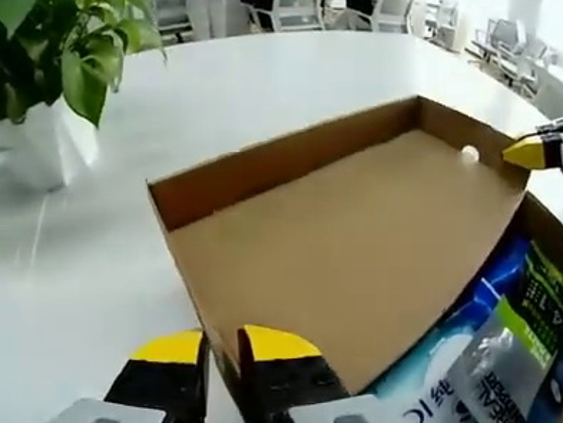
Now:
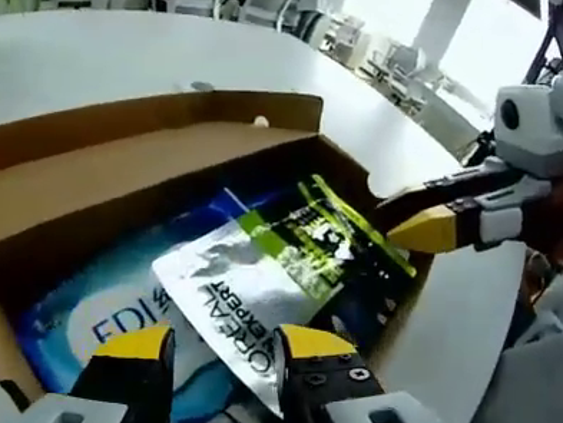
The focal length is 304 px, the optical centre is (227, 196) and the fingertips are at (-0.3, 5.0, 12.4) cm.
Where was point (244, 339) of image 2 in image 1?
[502, 417]
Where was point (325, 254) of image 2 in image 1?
[547, 323]
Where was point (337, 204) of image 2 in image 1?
[549, 269]
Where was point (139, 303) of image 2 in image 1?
[420, 403]
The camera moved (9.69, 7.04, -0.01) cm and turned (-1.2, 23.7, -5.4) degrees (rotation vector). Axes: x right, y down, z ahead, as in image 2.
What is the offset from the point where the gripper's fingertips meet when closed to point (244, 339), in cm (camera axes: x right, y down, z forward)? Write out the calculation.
Same point in image 1: (502, 417)
Lens distortion: too large to triangulate
Estimated depth ≈ 14.2 cm
Right of the camera ≈ 0.9 cm
Down from the camera ≈ 7.3 cm
Offset = (right, down, depth) − fingertips = (0.9, 7.3, 14.2) − (-0.3, 5.0, 12.4) = (1.2, 2.3, 1.8) cm
Would closing now pinch that exact spot? no
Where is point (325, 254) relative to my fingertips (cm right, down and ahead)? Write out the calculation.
Same point in image 1: (547, 323)
Lens distortion: too large to triangulate
Estimated depth ≈ 19.0 cm
Right of the camera ≈ 6.5 cm
Down from the camera ≈ 3.8 cm
Offset = (right, down, depth) − fingertips = (6.5, 3.8, 19.0) − (-0.3, 5.0, 12.4) = (6.8, -1.2, 6.6) cm
Would closing now pinch that exact spot? no
